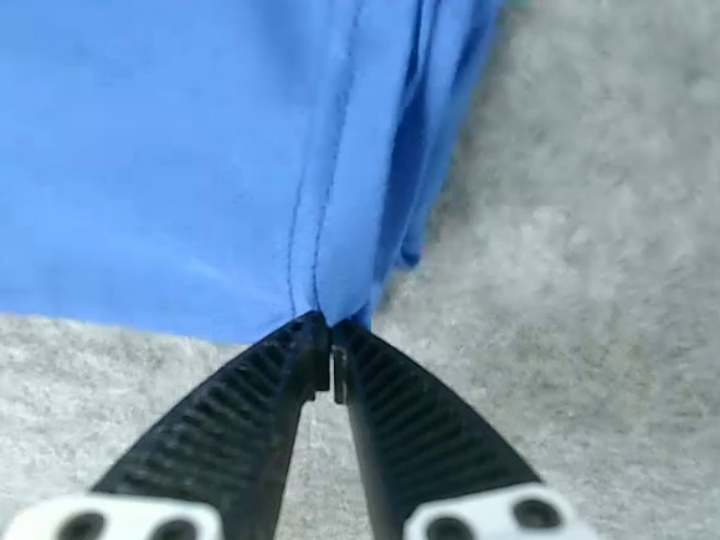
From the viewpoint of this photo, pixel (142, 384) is 8.2 inches away.
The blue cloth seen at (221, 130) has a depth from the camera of 5.5 inches.
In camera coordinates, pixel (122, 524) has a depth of 2.9 inches.
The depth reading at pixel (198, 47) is 5.0 inches.
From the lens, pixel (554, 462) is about 8.0 inches away.
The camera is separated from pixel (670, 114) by 4.9 inches.
